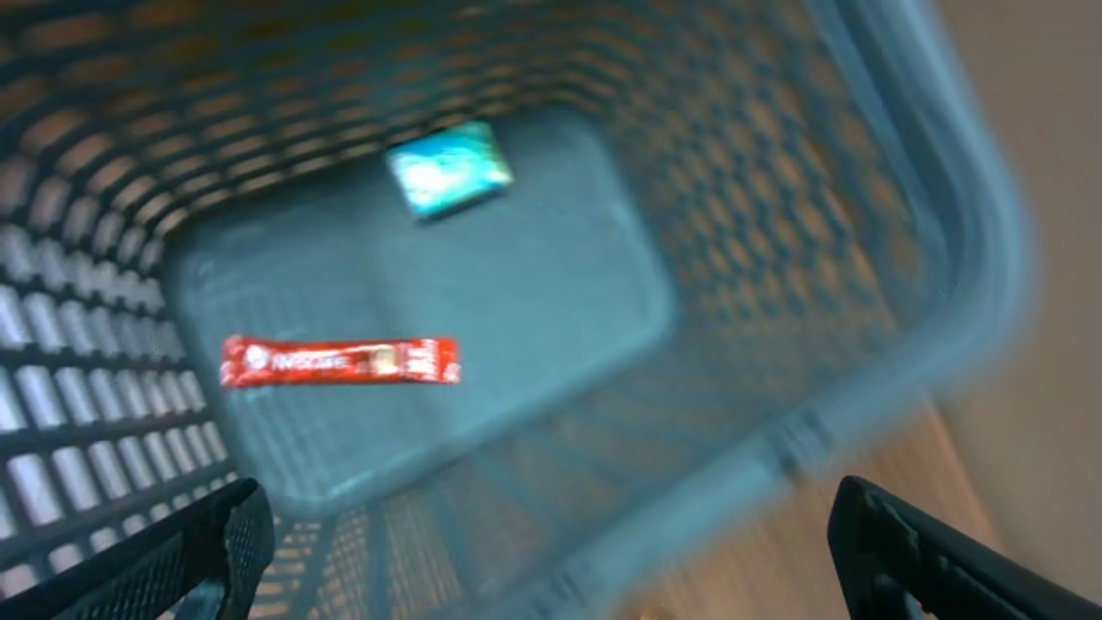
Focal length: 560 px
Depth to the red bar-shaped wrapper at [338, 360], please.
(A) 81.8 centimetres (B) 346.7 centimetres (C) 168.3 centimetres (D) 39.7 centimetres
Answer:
(D)
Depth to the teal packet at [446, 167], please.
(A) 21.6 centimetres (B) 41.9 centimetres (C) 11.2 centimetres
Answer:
(B)
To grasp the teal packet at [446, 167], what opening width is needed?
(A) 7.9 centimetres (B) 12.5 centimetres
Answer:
(A)
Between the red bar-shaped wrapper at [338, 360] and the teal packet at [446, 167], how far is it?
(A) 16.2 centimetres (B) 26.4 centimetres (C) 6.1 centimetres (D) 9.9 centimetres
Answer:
(A)
